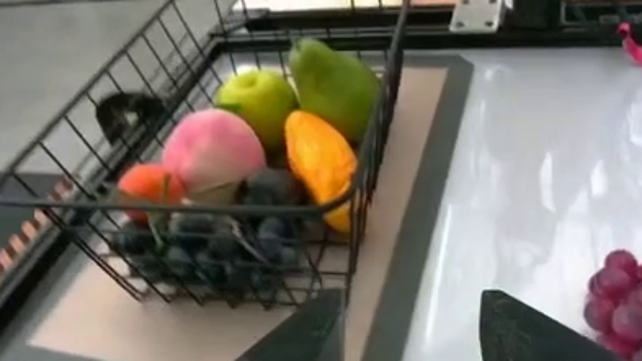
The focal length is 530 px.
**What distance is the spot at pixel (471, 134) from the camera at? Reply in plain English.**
Seen from the camera, the spot at pixel (471, 134) lies at a depth of 0.455 metres.

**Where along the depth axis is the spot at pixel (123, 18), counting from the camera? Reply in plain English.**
Along the camera's viewing axis, the spot at pixel (123, 18) is 2.965 metres out.

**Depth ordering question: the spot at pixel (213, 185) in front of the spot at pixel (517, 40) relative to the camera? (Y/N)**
Y.

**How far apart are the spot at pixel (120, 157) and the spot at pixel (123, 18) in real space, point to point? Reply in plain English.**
distance from the spot at pixel (120, 157) to the spot at pixel (123, 18) is roughly 2.722 metres

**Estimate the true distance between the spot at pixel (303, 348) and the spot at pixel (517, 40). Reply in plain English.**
The estimated distance from the spot at pixel (517, 40) to the spot at pixel (303, 348) is 0.529 metres.

